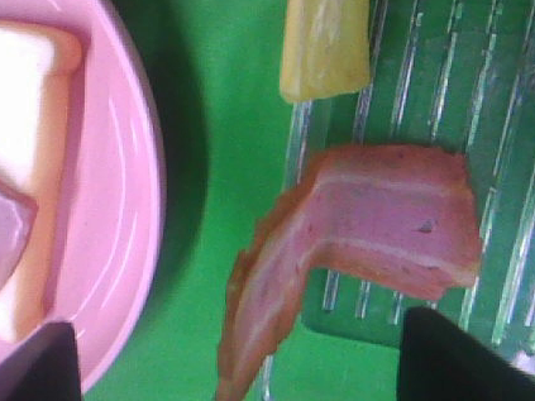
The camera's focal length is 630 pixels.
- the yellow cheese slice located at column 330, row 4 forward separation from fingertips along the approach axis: 5 cm
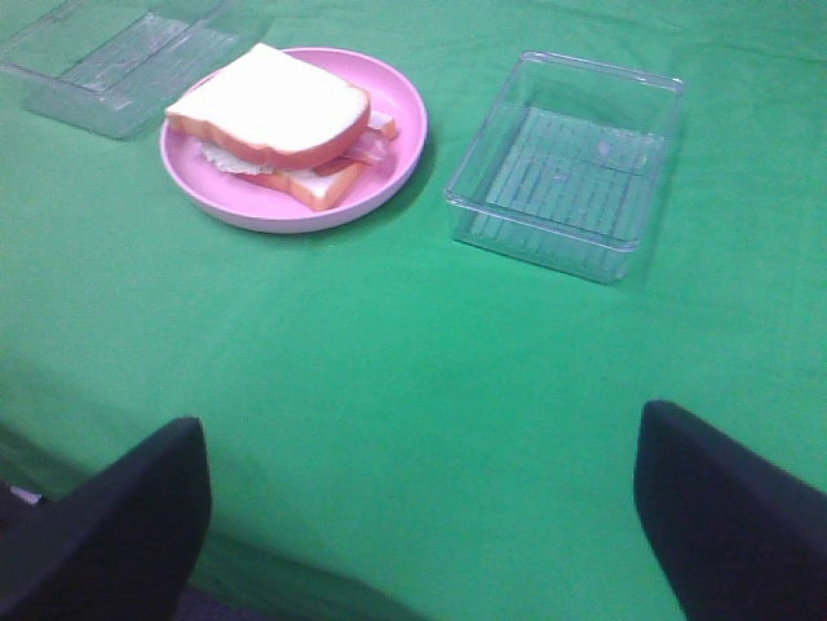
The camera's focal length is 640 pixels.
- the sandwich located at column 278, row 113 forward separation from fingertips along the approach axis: 39 cm
